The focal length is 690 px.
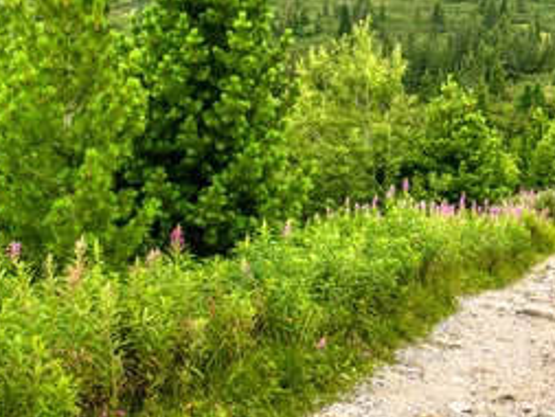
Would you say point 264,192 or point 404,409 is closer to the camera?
point 404,409

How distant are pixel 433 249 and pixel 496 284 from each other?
3.61 metres

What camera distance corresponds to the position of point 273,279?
9489 millimetres

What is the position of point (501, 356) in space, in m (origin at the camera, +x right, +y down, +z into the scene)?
(3.33, 2.20, 11.75)

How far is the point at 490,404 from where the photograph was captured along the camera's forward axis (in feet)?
31.0

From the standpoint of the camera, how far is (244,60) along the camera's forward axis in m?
14.0

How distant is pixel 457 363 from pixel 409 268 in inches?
100

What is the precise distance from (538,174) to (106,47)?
207ft

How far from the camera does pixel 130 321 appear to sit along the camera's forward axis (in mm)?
7129

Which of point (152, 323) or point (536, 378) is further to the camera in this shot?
point (536, 378)

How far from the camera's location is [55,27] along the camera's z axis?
11.0m

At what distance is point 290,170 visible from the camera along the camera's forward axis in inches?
697

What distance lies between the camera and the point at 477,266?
1781 centimetres

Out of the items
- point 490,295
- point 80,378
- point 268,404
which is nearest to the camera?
point 80,378

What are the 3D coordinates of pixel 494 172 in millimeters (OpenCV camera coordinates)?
(10703, -2033, 37309)

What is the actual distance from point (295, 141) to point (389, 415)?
26.9m

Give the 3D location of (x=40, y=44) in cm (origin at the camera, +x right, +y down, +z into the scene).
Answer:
(-393, -271, 1074)

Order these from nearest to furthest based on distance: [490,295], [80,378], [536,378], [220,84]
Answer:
[80,378] < [536,378] < [220,84] < [490,295]

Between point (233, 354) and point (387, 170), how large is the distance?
95.6 feet

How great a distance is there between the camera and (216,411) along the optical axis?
751 centimetres

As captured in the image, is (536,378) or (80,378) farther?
(536,378)

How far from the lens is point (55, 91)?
1087cm

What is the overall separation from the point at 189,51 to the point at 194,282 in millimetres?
6987
